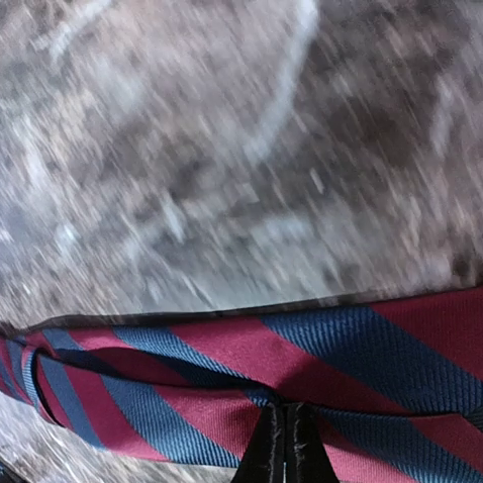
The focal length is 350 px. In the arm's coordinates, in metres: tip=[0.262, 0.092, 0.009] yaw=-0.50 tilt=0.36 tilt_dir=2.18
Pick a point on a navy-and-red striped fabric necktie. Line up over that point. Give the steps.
Navy-and-red striped fabric necktie: at (480, 386)
Spot straight below the gripper: (289, 409)
Offset right in the picture ≈ 0.051 m
Offset up in the picture ≈ 0.024 m
Picture right, in the arm's axes = (cos(yaw), sin(yaw)) = (cos(-0.50), sin(-0.50)) = (0.878, -0.479)
Picture up, in the arm's axes = (-sin(yaw), cos(yaw)) = (0.479, 0.878)
Move = offset right * picture right + offset up * picture up = 0.051 * (0.878, -0.479) + 0.024 * (0.479, 0.878) = (0.056, -0.003) m
Target = tip + move = (0.262, 0.092) + (0.056, -0.003) = (0.318, 0.089) m
Distance to move = sqrt(0.056^2 + (-0.003)^2) = 0.056 m
Already lined up (within 0.02 m)? 0.056 >= 0.02, so no
